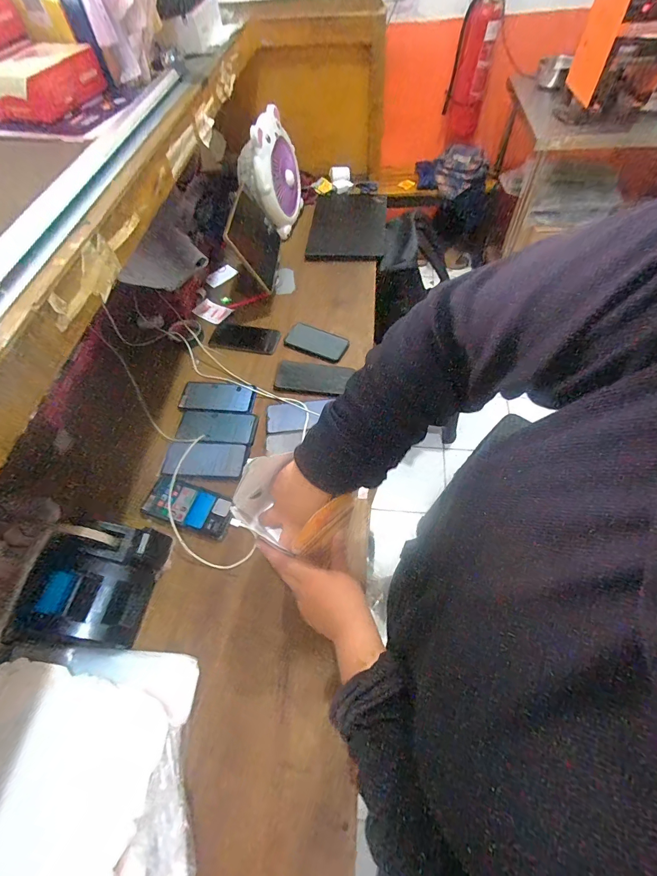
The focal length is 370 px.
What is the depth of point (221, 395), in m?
0.811
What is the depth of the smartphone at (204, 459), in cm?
74.0
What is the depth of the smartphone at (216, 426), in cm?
77.7
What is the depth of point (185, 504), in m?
0.681
